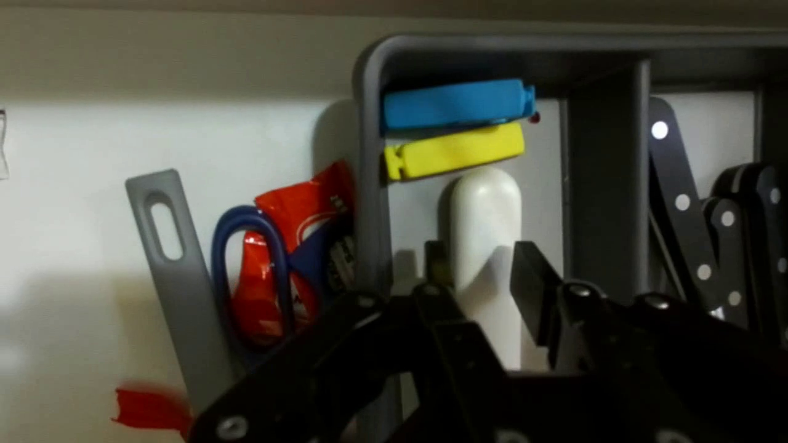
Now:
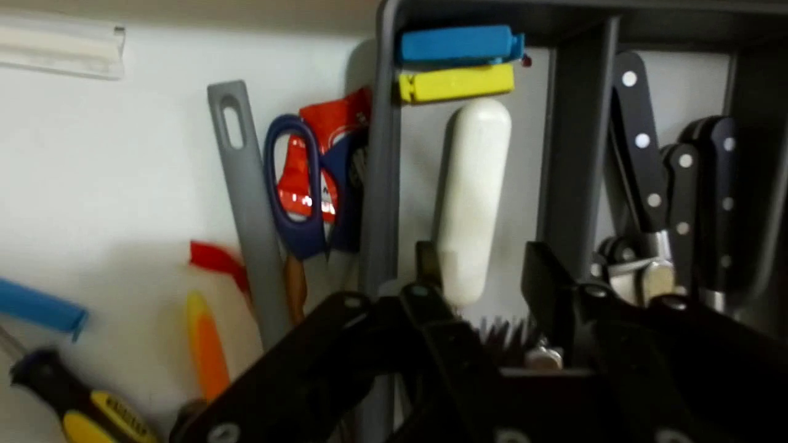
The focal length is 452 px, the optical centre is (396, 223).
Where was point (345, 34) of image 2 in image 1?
[307, 99]
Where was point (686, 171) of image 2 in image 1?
[730, 231]
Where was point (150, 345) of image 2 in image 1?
out of view
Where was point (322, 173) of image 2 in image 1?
[292, 278]
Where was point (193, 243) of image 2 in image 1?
[121, 392]
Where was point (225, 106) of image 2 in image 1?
[152, 204]
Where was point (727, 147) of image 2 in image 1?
[774, 200]
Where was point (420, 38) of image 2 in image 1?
[409, 100]
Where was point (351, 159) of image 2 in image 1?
[328, 255]
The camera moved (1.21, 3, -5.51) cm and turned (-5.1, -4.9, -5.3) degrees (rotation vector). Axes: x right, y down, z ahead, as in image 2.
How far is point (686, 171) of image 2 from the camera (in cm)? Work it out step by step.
Match in image 1: (730, 231)
Lens distortion: small
Corrected for the turn = (730, 231) rotated by (5.1, 4.9, 5.3) degrees = (793, 225)
Disparity in x = 793 - 686 = 107 px
Pixels from centre = 793 - 396 = 397 px
Depth = (focal length * move right - pixels from centre * move ahead) / disparity = (452 * 1.21 - 397 * (-5.51)) / 107 = (546.92 - (-2187.47)) / 107 = 2734.39 / 107 = 25.6 cm
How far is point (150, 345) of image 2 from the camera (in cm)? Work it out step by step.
Match in image 1: out of view, so can't triangulate
Depth: about 26.6 cm
